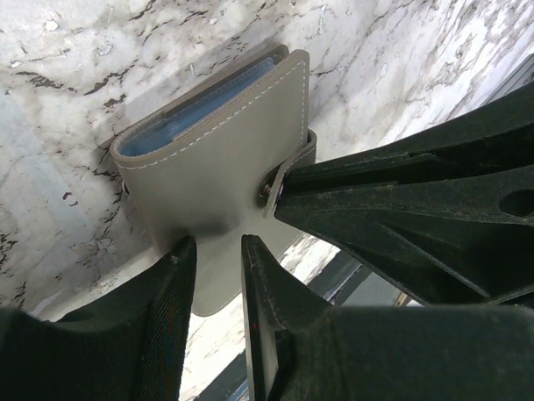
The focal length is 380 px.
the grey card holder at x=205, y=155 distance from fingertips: 1.7 inches
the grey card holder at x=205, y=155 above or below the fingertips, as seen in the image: above
